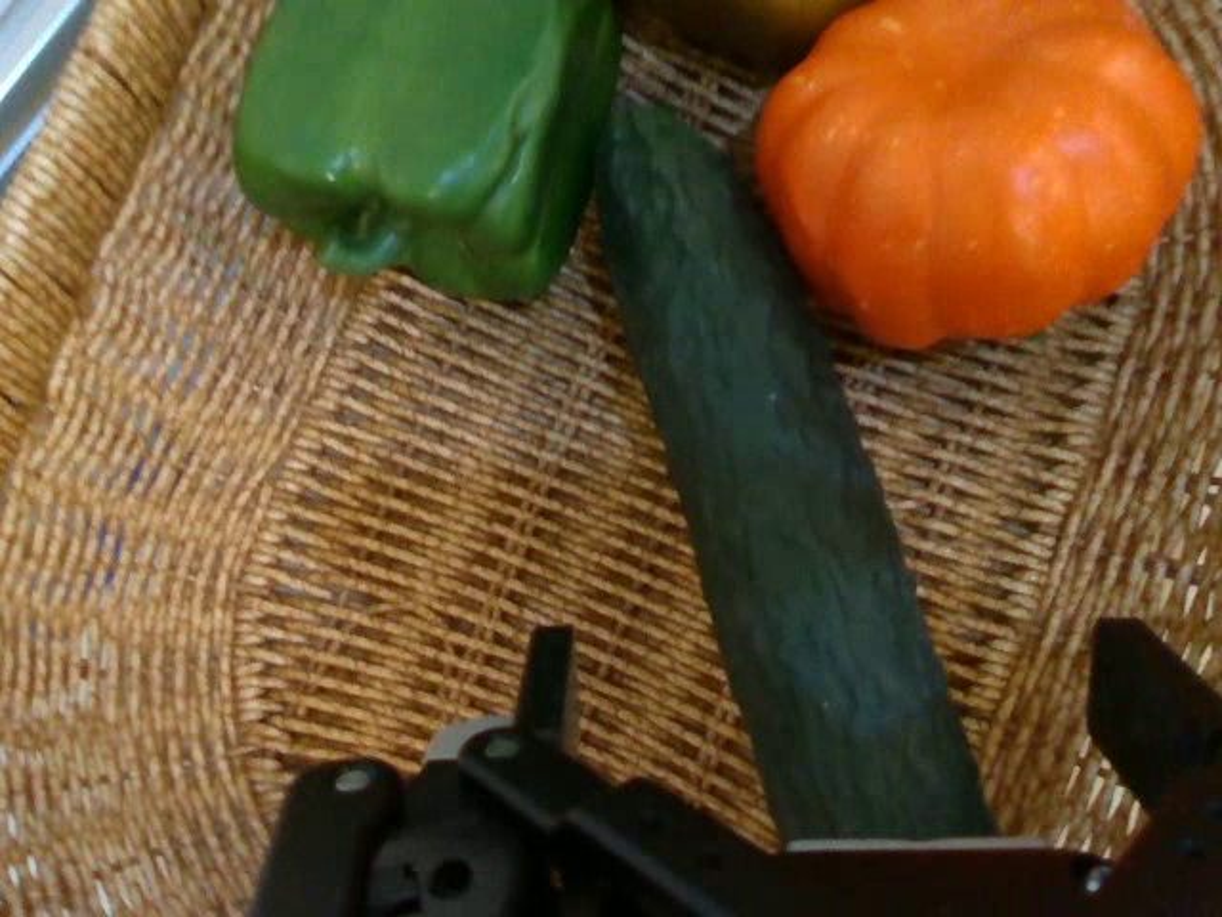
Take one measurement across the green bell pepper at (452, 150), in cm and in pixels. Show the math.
Actual size ≈ 7.9 cm
Edge pixels: (233, 150), (594, 150)
Size in pixels = 594 - 233 = 361 px
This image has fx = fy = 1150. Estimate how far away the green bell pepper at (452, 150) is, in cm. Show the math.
Distance = focal length × actual size / size in pixels = 1150 × 7.9 / 361 = 25.2 cm
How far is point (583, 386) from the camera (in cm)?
28.5
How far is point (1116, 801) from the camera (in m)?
0.243
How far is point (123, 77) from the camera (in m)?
0.255
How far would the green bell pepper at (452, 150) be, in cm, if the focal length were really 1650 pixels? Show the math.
Distance = focal length × actual size / size in pixels = 1650 × 7.9 / 361 = 36.1 cm
